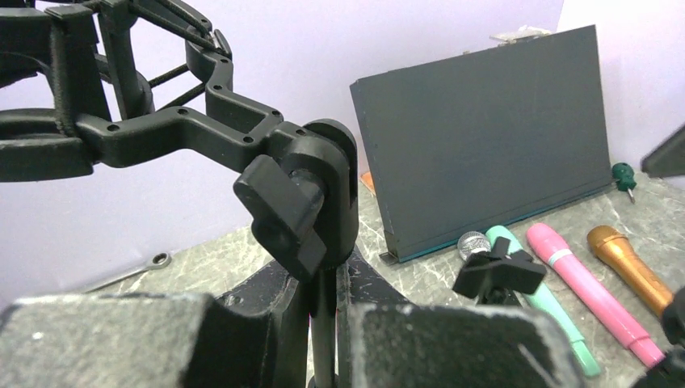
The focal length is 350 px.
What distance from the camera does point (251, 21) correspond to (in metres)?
0.530

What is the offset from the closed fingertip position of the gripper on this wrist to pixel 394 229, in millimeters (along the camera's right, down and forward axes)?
(90, 35, 402)

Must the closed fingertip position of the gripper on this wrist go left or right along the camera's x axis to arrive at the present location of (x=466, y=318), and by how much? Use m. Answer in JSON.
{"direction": "right", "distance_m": 0.018}

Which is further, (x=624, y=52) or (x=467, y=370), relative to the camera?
(x=624, y=52)

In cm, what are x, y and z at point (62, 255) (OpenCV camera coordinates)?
(-47.5, 10.0, 58.6)

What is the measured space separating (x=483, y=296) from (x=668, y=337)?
0.142 meters

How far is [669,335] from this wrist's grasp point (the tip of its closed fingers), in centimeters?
31.5

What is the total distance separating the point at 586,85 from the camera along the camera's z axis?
0.600 meters

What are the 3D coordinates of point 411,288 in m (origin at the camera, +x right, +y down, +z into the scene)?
(0.109, 0.144, 0.544)

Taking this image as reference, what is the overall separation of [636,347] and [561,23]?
69.1 cm

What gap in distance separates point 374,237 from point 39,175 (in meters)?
0.579

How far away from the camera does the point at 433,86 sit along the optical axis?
21.07 inches

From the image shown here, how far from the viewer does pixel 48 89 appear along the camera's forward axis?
47.0 centimetres

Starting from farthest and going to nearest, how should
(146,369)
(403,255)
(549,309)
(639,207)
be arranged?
(639,207), (403,255), (549,309), (146,369)

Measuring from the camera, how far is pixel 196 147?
92mm

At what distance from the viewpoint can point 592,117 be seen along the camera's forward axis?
612 mm

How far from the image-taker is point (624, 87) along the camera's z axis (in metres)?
0.708

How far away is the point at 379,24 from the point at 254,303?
2.098 feet

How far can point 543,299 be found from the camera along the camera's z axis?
46.9 centimetres

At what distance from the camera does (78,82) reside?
83 mm

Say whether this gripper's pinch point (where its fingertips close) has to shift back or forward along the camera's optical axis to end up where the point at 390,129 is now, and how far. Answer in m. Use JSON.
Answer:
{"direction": "forward", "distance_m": 0.380}

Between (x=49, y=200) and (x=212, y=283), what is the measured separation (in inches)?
10.98

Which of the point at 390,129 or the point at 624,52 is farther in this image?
the point at 624,52

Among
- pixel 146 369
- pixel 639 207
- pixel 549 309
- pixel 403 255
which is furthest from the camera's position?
pixel 639 207

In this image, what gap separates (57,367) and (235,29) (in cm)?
58.0

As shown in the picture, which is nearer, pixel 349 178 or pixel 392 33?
pixel 349 178

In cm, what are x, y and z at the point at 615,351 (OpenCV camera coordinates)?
(34.7, 19.6, 43.6)
